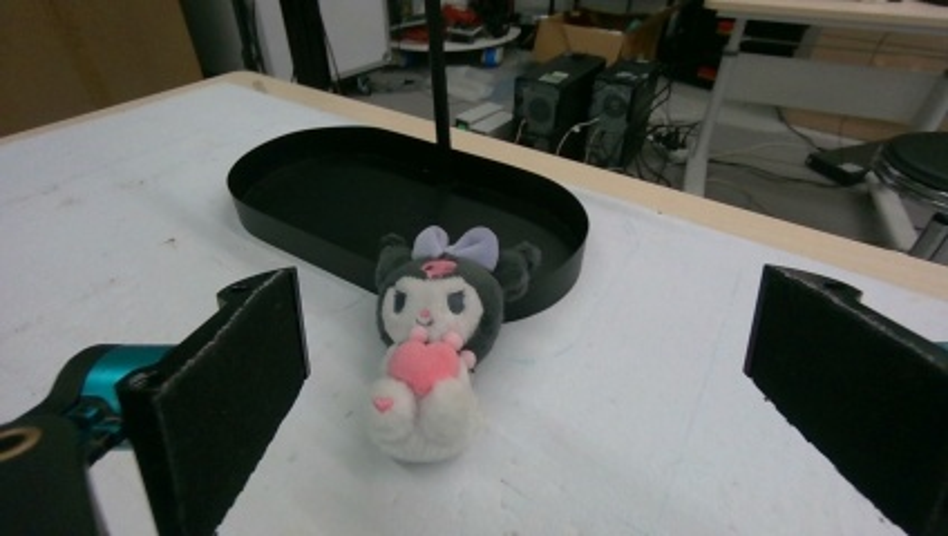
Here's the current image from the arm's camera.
Prompt: Is the 6 centimetres finger gap too small to fit the pink heart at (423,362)?
A) Yes
B) No
Response: B

Prompt: Please state how far the pink heart at (423,362) has to travel left/right, up/down and forward/back, in directions relative to the camera, to get to the small plush toy at (448,284).
A) right 0.9 centimetres; down 3.2 centimetres; forward 2.7 centimetres
B) right 0.9 centimetres; up 3.2 centimetres; forward 2.7 centimetres
Response: B

